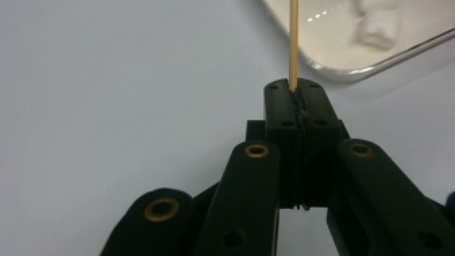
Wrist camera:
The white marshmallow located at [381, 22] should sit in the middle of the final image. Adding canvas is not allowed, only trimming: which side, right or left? left
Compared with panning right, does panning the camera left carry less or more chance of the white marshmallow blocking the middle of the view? less
